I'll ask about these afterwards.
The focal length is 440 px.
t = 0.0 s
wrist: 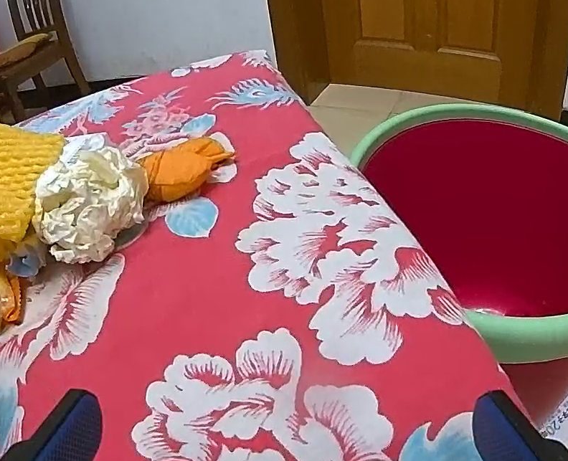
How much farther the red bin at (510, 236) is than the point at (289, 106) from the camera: 5.8 cm.
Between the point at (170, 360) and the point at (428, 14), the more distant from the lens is the point at (428, 14).
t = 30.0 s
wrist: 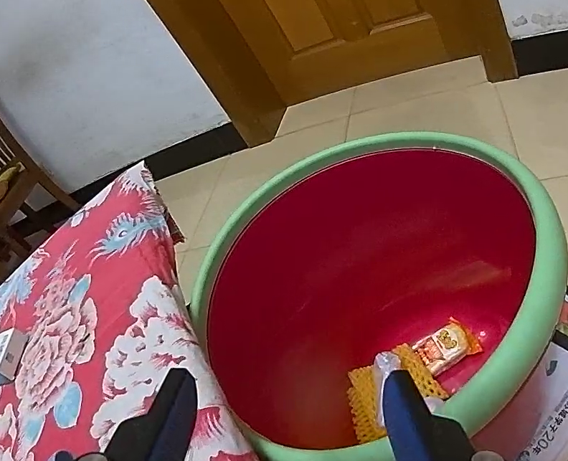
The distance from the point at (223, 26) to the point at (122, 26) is 35.3 cm.
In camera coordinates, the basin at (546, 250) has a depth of 17.9 cm.
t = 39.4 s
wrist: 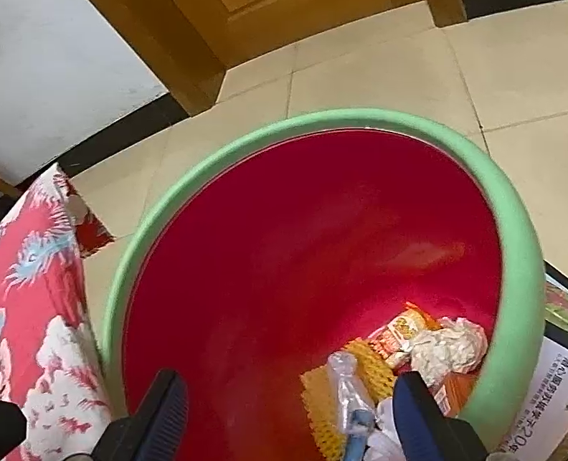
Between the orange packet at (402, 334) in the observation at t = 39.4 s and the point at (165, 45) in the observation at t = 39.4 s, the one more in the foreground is the orange packet at (402, 334) in the observation at t = 39.4 s.
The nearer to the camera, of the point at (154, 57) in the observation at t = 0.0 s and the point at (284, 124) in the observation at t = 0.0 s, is the point at (284, 124) in the observation at t = 0.0 s.
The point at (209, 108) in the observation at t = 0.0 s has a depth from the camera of 37.9 cm.
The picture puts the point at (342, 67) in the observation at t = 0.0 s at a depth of 164.1 cm.
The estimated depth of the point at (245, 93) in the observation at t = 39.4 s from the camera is 143.3 cm.
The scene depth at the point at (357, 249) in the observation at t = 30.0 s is 38.8 cm.
